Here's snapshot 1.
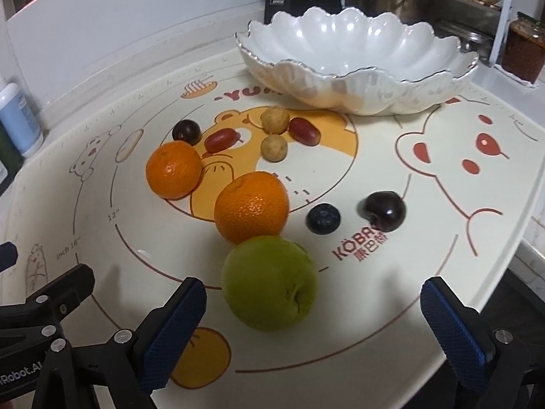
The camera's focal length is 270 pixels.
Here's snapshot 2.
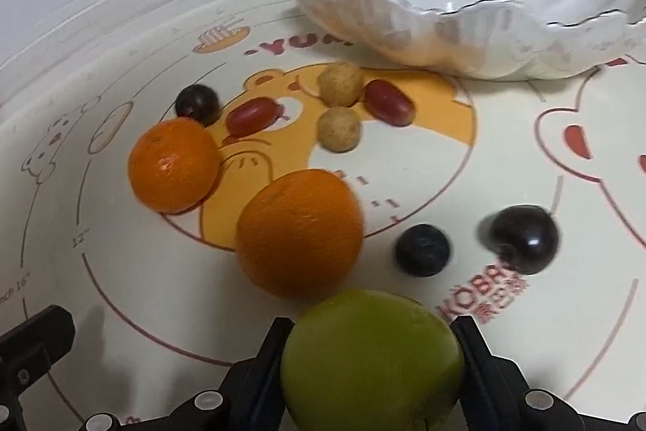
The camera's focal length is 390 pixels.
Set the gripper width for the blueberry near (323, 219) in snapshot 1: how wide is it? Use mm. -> 22 mm
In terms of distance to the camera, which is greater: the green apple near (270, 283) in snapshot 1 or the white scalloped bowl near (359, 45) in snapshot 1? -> the white scalloped bowl
